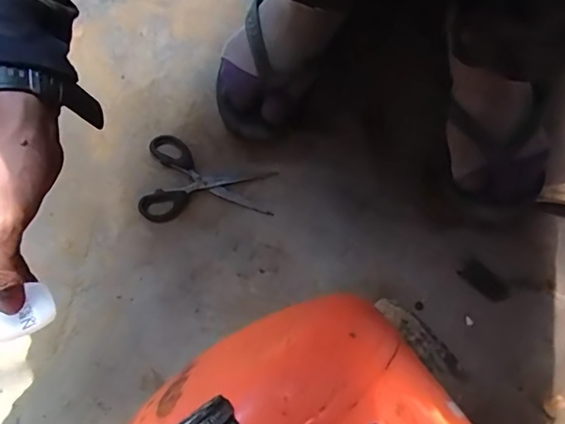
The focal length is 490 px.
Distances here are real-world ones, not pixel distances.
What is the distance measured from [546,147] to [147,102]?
0.433 meters

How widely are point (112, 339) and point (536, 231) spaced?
456 mm

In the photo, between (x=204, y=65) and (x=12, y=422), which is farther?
(x=204, y=65)

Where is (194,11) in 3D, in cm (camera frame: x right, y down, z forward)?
(-10.7, -24.2, 59.1)

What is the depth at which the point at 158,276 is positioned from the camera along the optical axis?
1.654 feet

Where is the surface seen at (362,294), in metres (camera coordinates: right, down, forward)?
(0.081, 0.085, 0.516)

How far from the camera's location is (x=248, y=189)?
1.748 ft

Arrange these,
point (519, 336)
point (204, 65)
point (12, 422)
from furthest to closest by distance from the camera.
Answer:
point (204, 65), point (519, 336), point (12, 422)

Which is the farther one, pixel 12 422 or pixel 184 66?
pixel 184 66

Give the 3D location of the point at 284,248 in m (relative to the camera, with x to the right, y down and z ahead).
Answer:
(0.002, 0.039, 0.524)

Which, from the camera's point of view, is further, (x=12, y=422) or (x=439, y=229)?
(x=439, y=229)

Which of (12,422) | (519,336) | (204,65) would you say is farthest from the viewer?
(204,65)

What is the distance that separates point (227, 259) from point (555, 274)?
343 mm

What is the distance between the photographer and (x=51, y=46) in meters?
0.303

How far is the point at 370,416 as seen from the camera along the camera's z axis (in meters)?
0.238

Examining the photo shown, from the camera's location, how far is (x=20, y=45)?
10.96 inches

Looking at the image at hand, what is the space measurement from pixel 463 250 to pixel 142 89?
39.5 centimetres

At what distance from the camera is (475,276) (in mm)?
533

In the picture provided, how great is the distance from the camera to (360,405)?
0.238 meters

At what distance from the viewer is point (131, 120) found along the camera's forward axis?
0.541 meters

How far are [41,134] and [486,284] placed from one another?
45.0 centimetres

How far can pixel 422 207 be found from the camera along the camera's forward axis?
0.549 meters

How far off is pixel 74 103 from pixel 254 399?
0.227 meters
